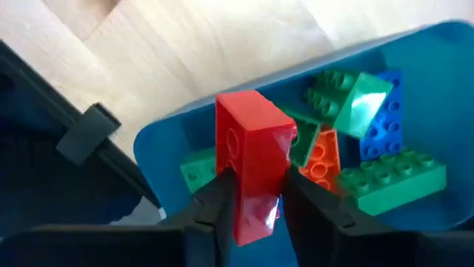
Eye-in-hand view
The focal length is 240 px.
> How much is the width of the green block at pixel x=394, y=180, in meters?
0.036 meters
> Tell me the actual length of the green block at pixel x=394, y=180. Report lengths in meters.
0.062 meters
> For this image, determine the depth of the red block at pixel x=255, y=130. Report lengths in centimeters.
8.7 centimeters
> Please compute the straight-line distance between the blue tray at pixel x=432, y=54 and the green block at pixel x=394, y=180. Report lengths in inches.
3.1 inches
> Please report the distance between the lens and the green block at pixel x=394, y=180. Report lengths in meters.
0.155 meters
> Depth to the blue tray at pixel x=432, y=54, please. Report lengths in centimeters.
13.7 centimeters
